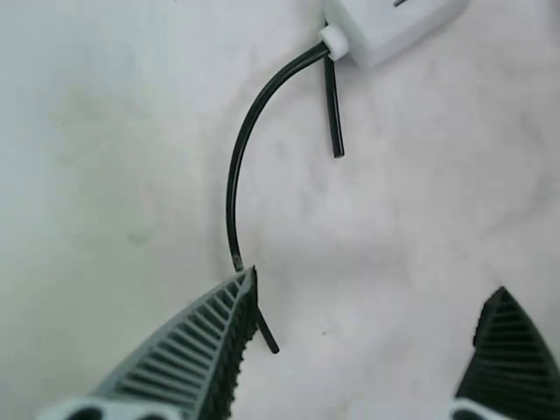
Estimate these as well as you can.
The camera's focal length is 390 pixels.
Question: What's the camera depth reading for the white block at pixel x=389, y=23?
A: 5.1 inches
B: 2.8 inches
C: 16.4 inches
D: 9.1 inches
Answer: A

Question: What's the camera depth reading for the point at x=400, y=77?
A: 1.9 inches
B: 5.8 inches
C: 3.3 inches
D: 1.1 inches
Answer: B

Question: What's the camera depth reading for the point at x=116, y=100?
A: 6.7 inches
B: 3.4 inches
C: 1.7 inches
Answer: A

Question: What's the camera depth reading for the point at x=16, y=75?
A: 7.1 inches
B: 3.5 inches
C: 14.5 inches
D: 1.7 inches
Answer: A

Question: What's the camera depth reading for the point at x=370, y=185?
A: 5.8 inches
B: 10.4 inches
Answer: A

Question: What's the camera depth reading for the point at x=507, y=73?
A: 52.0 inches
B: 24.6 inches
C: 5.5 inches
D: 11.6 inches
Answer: C

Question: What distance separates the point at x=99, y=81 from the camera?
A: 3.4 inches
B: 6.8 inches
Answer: B

